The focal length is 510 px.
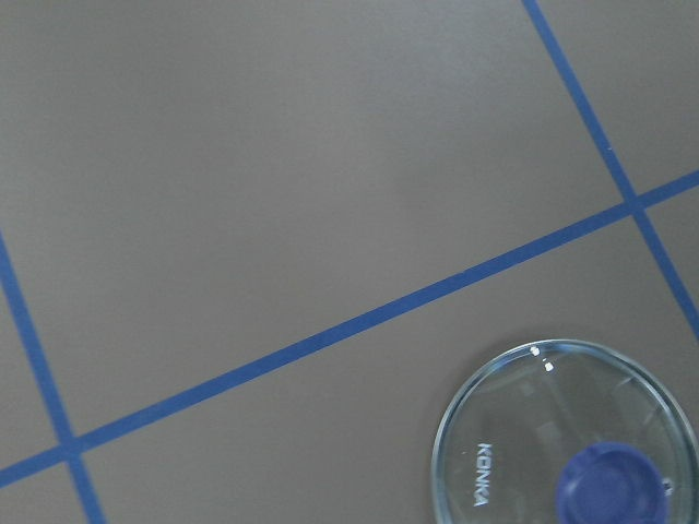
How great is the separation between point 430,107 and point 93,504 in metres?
0.337

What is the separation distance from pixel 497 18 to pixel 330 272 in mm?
222

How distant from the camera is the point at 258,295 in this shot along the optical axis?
330 millimetres

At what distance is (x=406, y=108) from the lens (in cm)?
35.3

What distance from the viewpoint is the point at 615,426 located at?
0.330 m

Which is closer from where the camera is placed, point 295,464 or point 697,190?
point 295,464

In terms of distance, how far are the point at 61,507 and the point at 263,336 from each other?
0.158 m

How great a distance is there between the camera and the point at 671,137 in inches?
14.31

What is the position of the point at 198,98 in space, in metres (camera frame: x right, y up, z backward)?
(-0.103, 0.113, -0.345)

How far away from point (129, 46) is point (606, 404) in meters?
0.401

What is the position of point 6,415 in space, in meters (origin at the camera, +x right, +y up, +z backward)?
(-0.213, -0.094, -0.312)

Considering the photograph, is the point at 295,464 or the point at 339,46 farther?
the point at 339,46

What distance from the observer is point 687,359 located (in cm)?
34.1

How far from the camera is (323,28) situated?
0.357m

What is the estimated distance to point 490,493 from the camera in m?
0.321

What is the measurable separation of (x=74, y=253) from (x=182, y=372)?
10.5 cm

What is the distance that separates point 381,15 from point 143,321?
0.266 metres

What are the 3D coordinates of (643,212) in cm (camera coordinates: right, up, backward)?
(20.6, 3.6, -35.4)

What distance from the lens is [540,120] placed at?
0.358 meters

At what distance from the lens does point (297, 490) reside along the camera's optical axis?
316 millimetres
